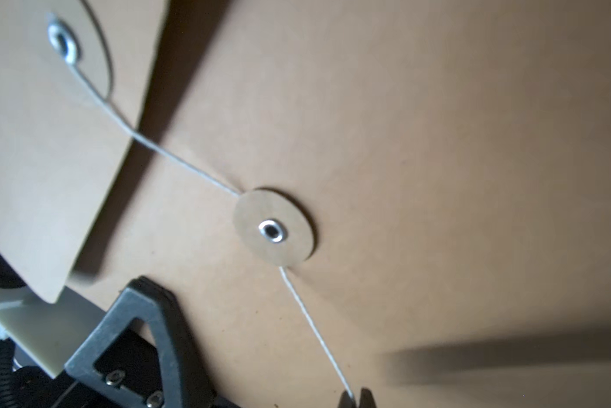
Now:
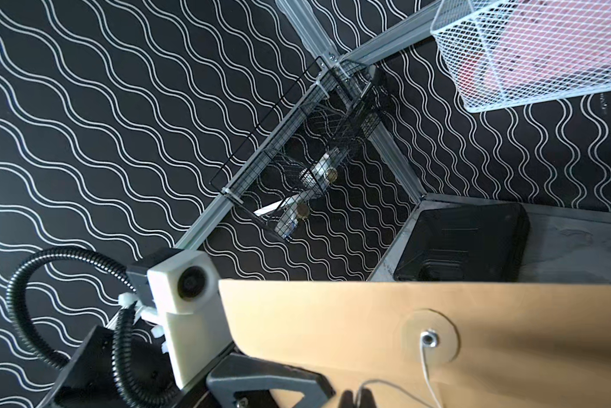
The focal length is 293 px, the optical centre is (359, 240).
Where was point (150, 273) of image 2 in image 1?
moved
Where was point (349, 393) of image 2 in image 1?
on the gripper
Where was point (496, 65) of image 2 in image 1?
out of view
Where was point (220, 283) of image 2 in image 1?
moved
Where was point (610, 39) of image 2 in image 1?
out of view
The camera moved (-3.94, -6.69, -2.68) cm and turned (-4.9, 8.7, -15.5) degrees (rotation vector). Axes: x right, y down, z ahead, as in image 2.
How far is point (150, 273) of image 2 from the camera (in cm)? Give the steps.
Match in image 1: it moved, so can't triangulate
Depth by eye ≈ 17.7 cm
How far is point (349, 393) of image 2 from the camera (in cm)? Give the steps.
Match in image 1: it moves with the camera, so can't triangulate
Depth by eye ≈ 9.0 cm
